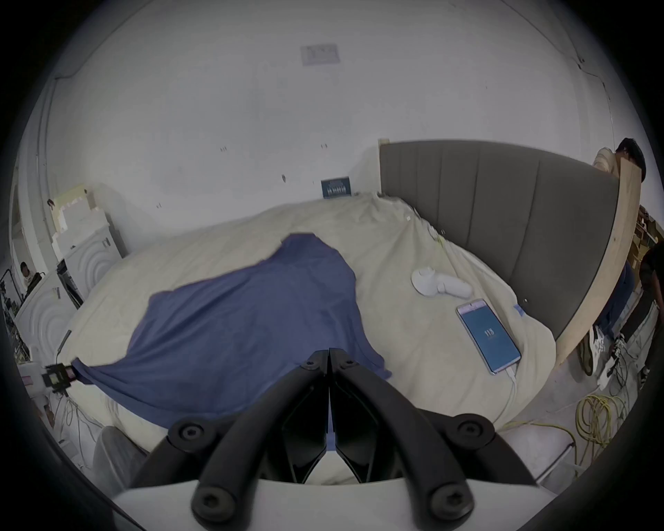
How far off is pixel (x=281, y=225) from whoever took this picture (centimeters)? 82.5 cm
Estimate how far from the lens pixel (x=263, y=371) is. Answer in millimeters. 284 mm
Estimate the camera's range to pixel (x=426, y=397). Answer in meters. 0.213 m
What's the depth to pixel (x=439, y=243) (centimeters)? 49.4 cm
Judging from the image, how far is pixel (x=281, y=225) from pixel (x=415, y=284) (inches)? 24.8 in
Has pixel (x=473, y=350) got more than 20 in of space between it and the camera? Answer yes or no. No
